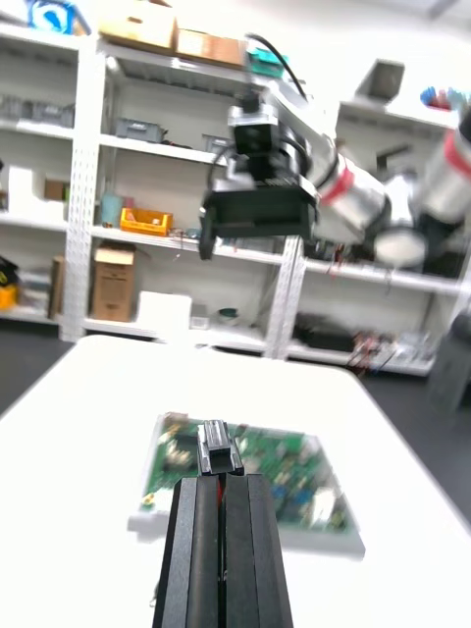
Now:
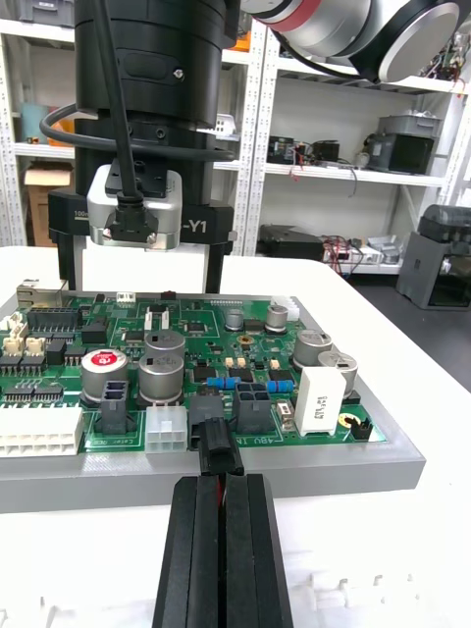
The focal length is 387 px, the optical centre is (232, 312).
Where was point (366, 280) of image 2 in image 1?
[396, 377]
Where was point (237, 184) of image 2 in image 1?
[279, 276]
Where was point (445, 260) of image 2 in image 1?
out of view
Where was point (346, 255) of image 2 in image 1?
[377, 351]
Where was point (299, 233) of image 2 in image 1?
[333, 324]
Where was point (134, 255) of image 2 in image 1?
[192, 354]
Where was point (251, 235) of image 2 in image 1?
[288, 321]
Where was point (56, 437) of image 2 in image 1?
hidden
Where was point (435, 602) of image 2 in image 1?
out of view
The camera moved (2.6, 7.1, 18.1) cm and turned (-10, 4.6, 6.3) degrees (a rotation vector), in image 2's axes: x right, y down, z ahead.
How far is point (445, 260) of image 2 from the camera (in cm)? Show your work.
Match in image 1: out of view, so can't triangulate
Depth by eye ≈ 250.0 cm
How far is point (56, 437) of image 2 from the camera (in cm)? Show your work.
Match in image 1: hidden, so can't triangulate
Depth by eye ≈ 12.8 cm
